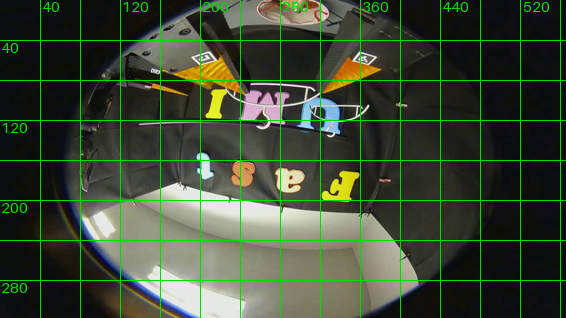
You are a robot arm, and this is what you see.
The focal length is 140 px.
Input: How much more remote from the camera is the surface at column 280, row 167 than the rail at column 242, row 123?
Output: 25.8 inches
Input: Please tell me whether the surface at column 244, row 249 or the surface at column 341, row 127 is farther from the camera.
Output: the surface at column 244, row 249
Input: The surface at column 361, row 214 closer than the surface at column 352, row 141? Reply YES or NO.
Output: NO
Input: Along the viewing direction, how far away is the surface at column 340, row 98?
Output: 35.7 inches
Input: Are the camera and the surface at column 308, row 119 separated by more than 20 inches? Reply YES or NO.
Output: YES
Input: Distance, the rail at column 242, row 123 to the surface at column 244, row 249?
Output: 92.9 inches
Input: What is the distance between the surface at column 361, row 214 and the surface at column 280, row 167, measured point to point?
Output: 40.6 inches
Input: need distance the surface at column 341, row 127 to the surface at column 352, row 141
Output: 6.1 inches
